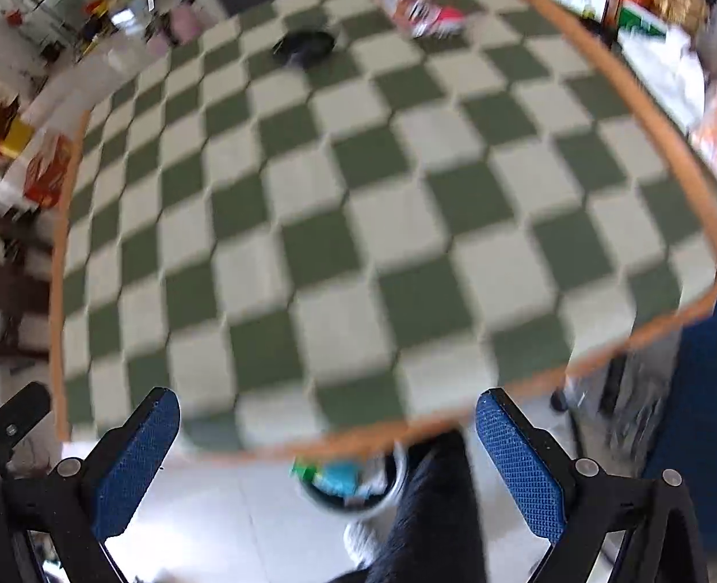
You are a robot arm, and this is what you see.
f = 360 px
From the lens, point 407,98 is about 0.344 meters away.
Depth comparison of point 409,228 and point 36,216: the farther is point 36,216.
distance from point 36,216 to point 414,31 is roughly 2.517 meters
The scene depth at point 207,42 is 0.465 meters.
From where the picture was taken, point 422,124 is about 0.332 meters away.
The vector from point 407,98 to point 266,564 has a length of 1.298 meters.
For point 266,564 versus point 414,31, the deeper object is point 266,564.
In the real scene, point 207,42 and point 422,124 are separated by 0.441 meters, point to point.
